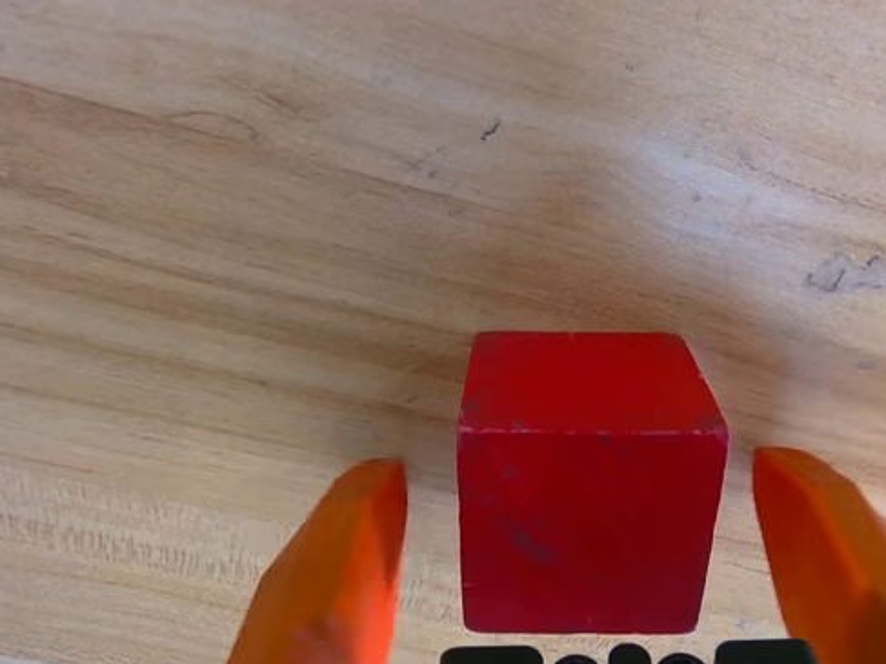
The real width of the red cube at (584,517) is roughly 39 millimeters.
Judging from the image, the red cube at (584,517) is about 55 millimeters long.
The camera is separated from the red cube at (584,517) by 108 millimeters.
